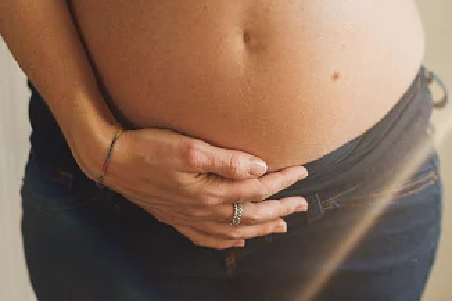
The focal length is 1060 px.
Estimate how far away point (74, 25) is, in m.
0.886
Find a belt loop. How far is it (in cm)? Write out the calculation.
Location: (440, 82)
Edges: (426, 67), (444, 106)
Size in the image = sqrt((444 - 426)^2 + (106 - 67)^2) = 43 px
Real size ≈ 4.3 cm
Distance from the camera = focal length * real size / size in the image = 1060 * 4.3 / 43 = 106.0 cm
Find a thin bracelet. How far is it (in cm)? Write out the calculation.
Location: (108, 156)
Edges: (99, 186), (121, 125)
Size in the image = sqrt((121 - 99)^2 + (186 - 125)^2) = 65 px
Real size ≈ 5.2 cm
Distance from the camera = focal length * real size / size in the image = 1060 * 5.2 / 65 = 84.8 cm
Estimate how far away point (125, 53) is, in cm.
86.1
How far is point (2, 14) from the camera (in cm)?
87.5
